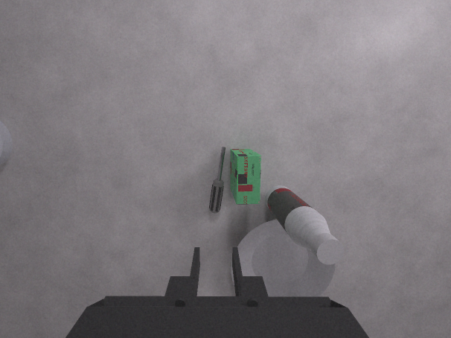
In the end effector frame, the vertical misalignment between the approach axis and the plate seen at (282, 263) is 6.8in down.
In the pointing direction, the distance still to close between the jaws and the bottle is 4.1in.
The distance from the camera to the plate is 15.7in.
Lining the jaws up with the box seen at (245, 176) requires a translation of 1.6in right and 0.7in up.
The distance from the fingertips to the screwdriver is 8.0in.
Relative to my fingers, the bottle is on my right.
